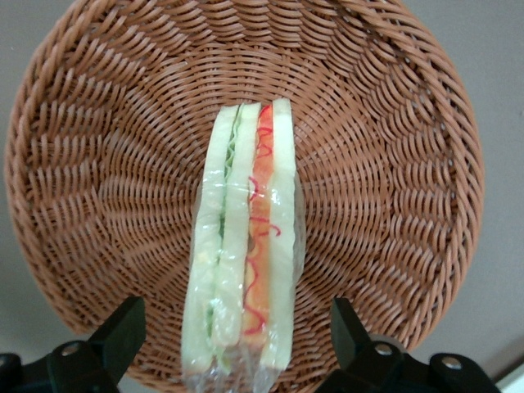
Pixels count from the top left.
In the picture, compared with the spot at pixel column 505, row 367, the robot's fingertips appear higher.
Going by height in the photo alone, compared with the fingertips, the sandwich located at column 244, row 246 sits higher.
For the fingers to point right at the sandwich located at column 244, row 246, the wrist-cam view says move up.
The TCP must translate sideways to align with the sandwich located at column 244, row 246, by 0.1 inches to the right.
